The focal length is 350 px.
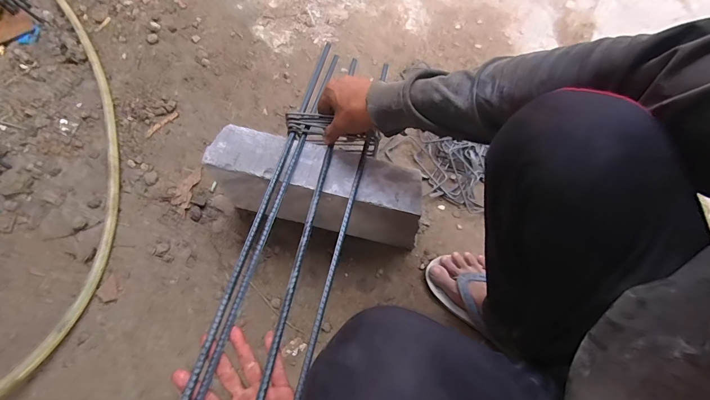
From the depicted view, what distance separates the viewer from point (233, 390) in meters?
0.389

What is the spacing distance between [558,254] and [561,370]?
132 mm

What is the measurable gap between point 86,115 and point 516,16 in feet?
4.013

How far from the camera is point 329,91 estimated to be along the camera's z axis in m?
0.481

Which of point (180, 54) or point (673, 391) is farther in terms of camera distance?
point (180, 54)

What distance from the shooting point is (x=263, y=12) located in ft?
3.321

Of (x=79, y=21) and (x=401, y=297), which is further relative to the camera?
(x=79, y=21)

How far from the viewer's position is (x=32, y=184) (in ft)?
2.418

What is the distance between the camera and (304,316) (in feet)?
2.053

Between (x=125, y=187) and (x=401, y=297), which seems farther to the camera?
(x=125, y=187)

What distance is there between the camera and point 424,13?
1.045 meters

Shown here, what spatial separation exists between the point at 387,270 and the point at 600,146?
47.6 cm

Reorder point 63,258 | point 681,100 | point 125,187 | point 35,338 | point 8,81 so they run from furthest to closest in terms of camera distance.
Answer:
point 8,81 > point 125,187 > point 63,258 > point 35,338 > point 681,100

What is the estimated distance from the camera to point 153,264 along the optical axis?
66.2 centimetres

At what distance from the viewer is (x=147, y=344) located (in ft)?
2.001

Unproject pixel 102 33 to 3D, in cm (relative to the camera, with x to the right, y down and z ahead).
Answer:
(-67.9, -44.7, 93.4)

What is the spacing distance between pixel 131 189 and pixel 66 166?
166 millimetres

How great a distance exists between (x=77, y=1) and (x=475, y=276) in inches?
50.09

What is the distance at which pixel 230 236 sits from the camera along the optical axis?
69.1 centimetres

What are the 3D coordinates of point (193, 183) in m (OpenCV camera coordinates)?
(-0.346, -0.034, 0.743)

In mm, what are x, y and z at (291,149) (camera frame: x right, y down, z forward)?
(-98, -78, 539)

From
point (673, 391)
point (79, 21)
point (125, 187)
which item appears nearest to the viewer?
point (673, 391)

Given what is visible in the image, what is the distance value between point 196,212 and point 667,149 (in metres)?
0.725
